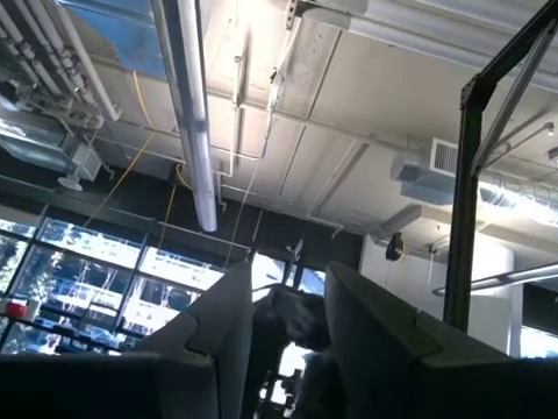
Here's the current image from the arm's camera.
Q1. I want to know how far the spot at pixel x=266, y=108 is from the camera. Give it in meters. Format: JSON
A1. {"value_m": 2.701}

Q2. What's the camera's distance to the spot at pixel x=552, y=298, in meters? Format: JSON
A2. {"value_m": 3.996}

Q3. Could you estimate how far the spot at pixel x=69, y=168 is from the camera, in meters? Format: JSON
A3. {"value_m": 3.518}

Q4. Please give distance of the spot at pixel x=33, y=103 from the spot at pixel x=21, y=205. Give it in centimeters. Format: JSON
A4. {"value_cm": 142.8}

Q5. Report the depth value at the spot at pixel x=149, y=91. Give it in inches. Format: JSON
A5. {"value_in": 110.1}

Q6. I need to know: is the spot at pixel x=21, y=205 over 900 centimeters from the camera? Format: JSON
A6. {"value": false}

